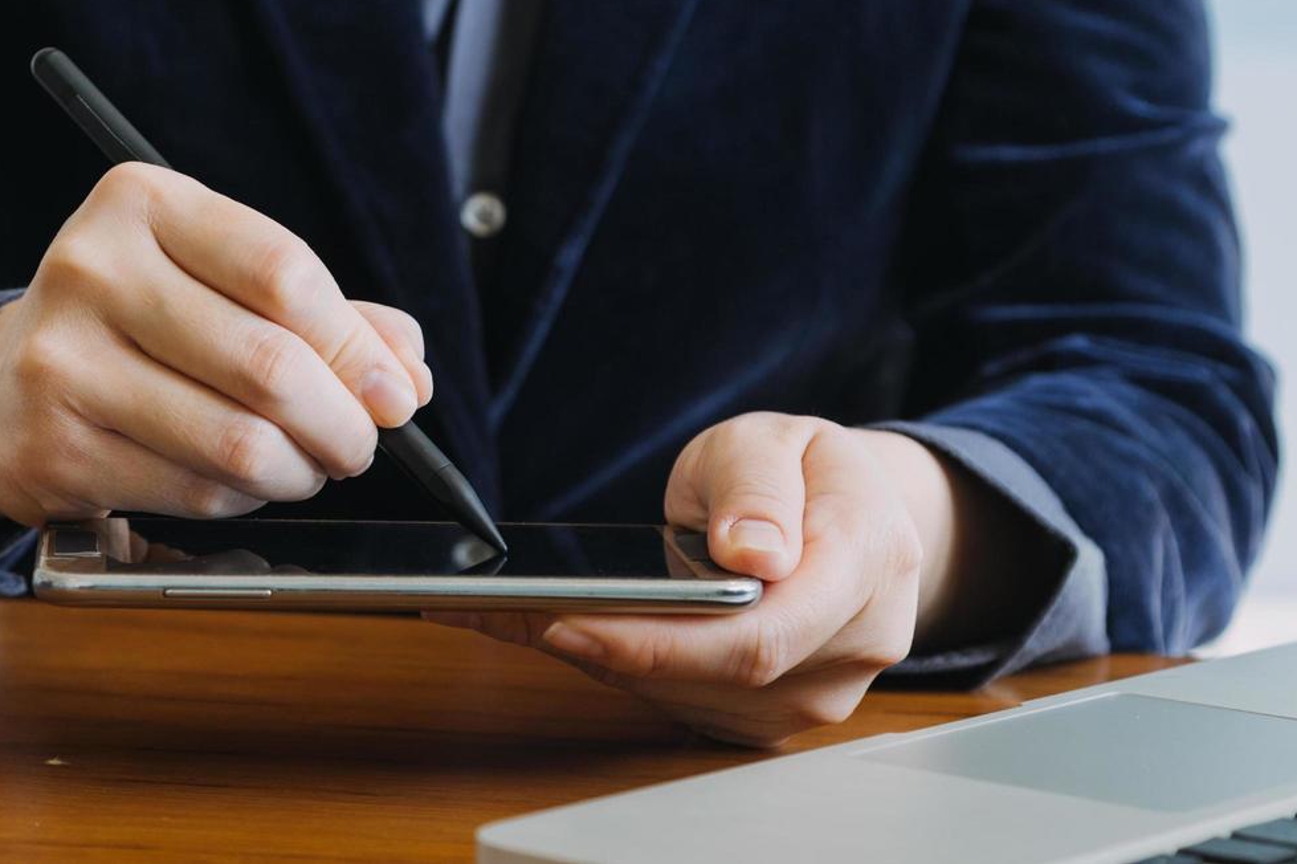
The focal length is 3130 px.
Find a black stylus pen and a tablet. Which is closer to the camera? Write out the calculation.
Black stylus pen: at (142, 151), depth ~ 92.4 cm
Tablet: at (387, 566), depth ~ 80.8 cm
Depths: 80.8 < 92.4
Closer to the camera: tablet
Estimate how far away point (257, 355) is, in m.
0.825
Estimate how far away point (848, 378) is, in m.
1.310
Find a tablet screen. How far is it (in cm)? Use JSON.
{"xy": [394, 550], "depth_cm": 83.9}
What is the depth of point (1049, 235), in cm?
122.8
